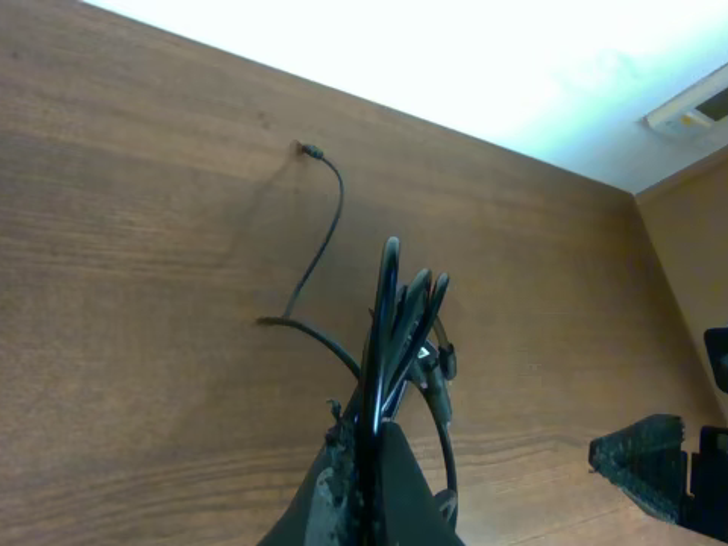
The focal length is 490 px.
* **straight-line distance the surface at [334, 467] to the surface at [451, 220] (m):** 0.530
* **estimated depth of the surface at [82, 35] (m):** 0.408
* **point-to-point distance the surface at [434, 484]–the surface at [675, 376] (m):** 0.530
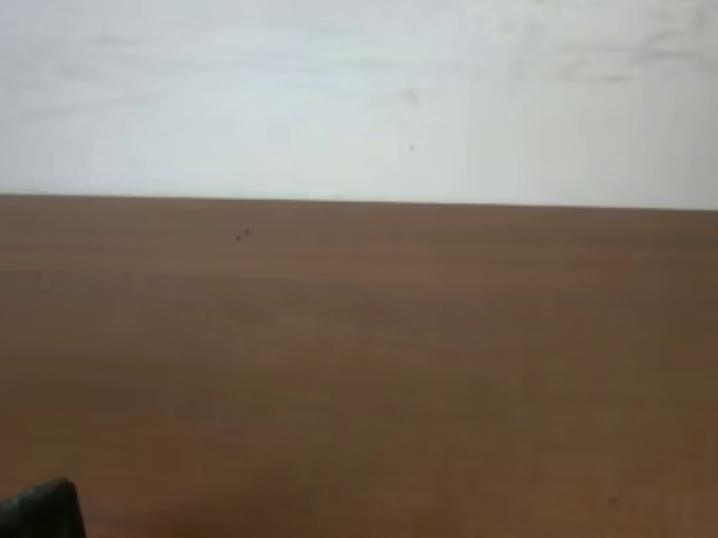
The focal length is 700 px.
* **straight-line distance the surface at [71, 429] to the surface at [476, 532] (m):** 0.228
* **estimated depth of the surface at [476, 532] (m):** 0.306
* **point-to-point distance the surface at [123, 288]–the surface at [298, 502] (m):** 0.266
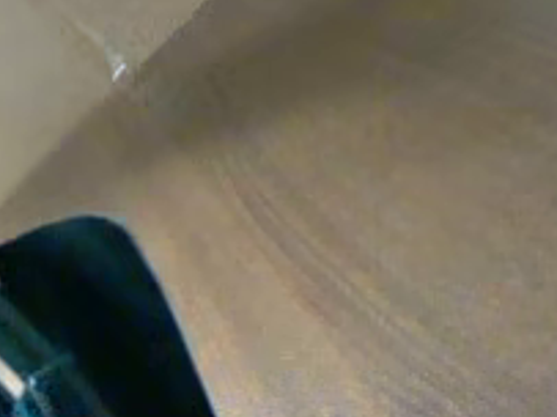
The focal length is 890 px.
* **straight-line distance the surface at [294, 185] to the surface at [432, 86] (m):** 0.110
* **estimated depth of the surface at [500, 270] (m):** 0.434
* **point-to-point distance the surface at [67, 149]–the surface at [500, 270] (m):** 0.609
